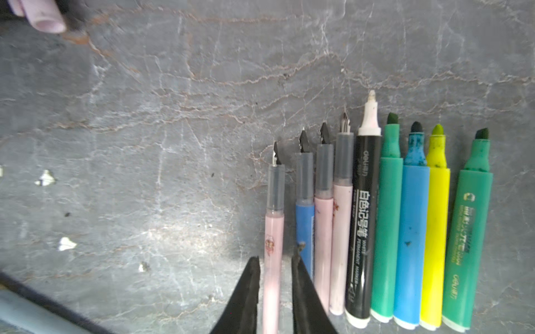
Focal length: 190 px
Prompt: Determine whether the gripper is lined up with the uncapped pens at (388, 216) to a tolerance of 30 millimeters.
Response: no

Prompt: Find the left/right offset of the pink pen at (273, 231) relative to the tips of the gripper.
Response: 1 millimeter right

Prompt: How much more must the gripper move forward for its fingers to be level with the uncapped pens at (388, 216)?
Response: 26 millimeters

